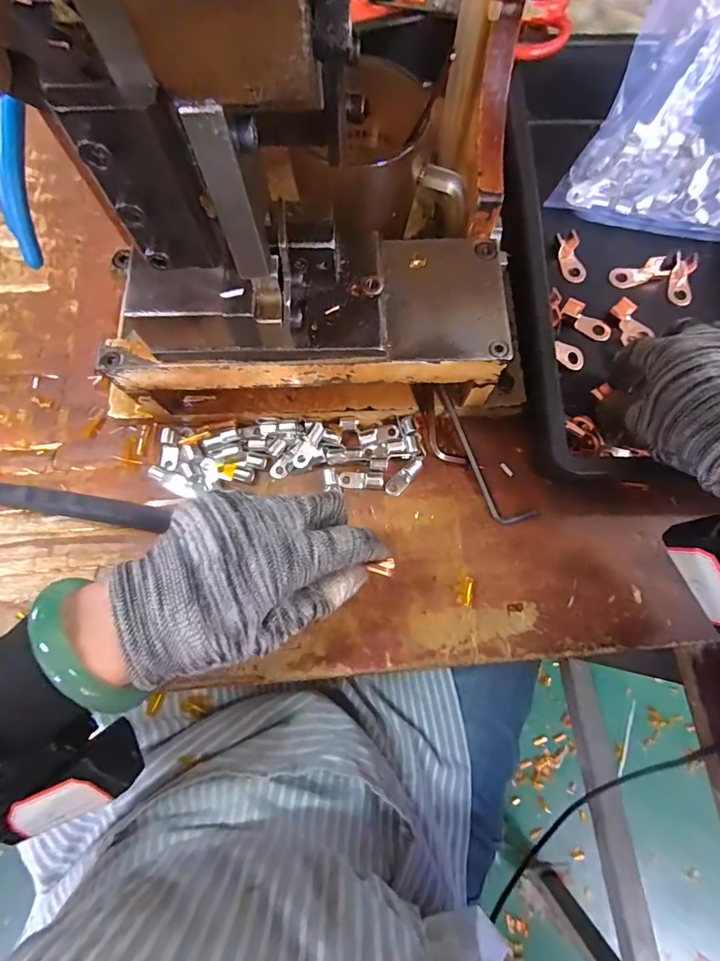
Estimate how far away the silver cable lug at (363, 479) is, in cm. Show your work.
Edge pixels: (337, 480), (384, 482)
Physical size ≈ 3.4 cm
Size in pixels = √((384 - 337)² + (482 - 480)²) = 47 px
Focal length ≈ 440 px
Depth = focal length × physical size / size in pixels = 440 × 3.4 / 47 = 31.8 cm
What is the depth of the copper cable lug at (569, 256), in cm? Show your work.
Edge pixels: (571, 230), (582, 282)
Physical size ≈ 4.4 cm
Size in pixels = √((582 - 571)² + (282 - 230)²) = 53 px
Depth = focal length × physical size / size in pixels = 440 × 4.4 / 53 = 36.5 cm
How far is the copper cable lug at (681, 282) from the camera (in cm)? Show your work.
Edge pixels: (685, 257), (677, 306)
Physical size ≈ 4.1 cm
Size in pixels = √((685 - 677)² + (306 - 257)²) = 50 px
Depth = focal length × physical size / size in pixels = 440 × 4.1 / 50 = 36.1 cm
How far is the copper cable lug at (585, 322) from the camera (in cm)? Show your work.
Edge pixels: (565, 302), (607, 341)
Physical size ≈ 4.5 cm
Size in pixels = √((607 - 565)² + (341 - 302)²) = 57 px
Depth = focal length × physical size / size in pixels = 440 × 4.5 / 57 = 34.7 cm
